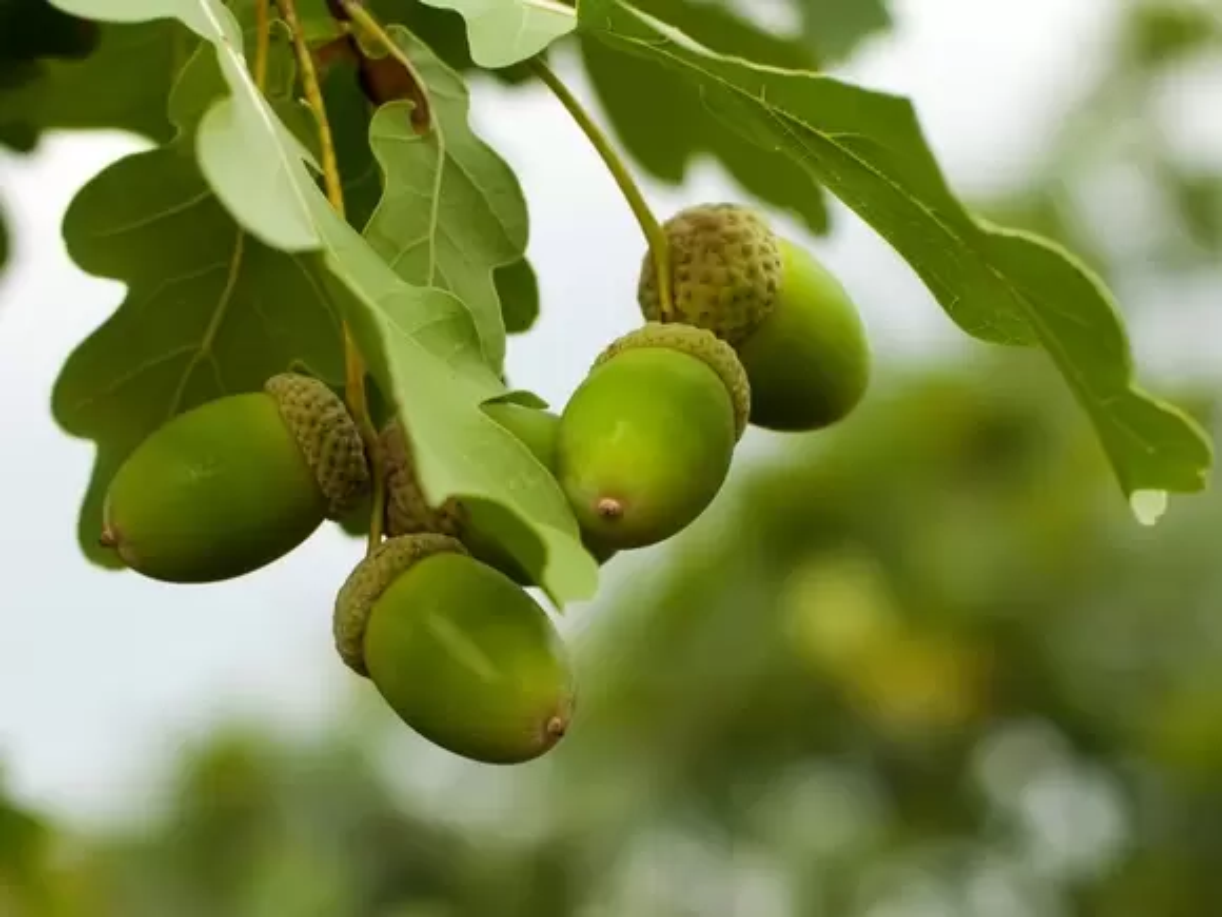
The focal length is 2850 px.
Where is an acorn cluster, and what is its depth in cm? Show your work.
Position in the image: (595, 452)
Edge pixels: (140, 572), (860, 332)
Apparent size = √((860 − 140)² + (572 − 332)²) = 759 px
Actual size ≈ 7.8 cm
Distance from the camera = focal length × actual size ÷ apparent size = 2850 × 7.8 ÷ 759 = 29.3 cm
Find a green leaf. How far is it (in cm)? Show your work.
Position in the image: (180, 302)
Edge pixels: (112, 563), (213, 66)
Apparent size = √((213 − 112)² + (563 − 66)²) = 507 px
Actual size ≈ 6.1 cm
Distance from the camera = focal length × actual size ÷ apparent size = 2850 × 6.1 ÷ 507 = 34.3 cm
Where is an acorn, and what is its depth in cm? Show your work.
Position in the image: (234, 483)
Edge pixels: (104, 544), (355, 424)
Apparent size = √((355 − 104)² + (544 − 424)²) = 278 px
Actual size ≈ 2.9 cm
Distance from the camera = focal length × actual size ÷ apparent size = 2850 × 2.9 ÷ 278 = 29.7 cm
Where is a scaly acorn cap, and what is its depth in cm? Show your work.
Position in the image: (696, 348)
Edge pixels: (628, 332), (749, 386)
Apparent size = √((749 − 628)² + (386 − 332)²) = 133 px
Actual size ≈ 1.4 cm
Distance from the camera = focal length × actual size ÷ apparent size = 2850 × 1.4 ÷ 133 = 30.0 cm
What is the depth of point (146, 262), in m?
0.340
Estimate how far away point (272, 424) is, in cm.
29.7
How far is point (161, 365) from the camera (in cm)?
34.1
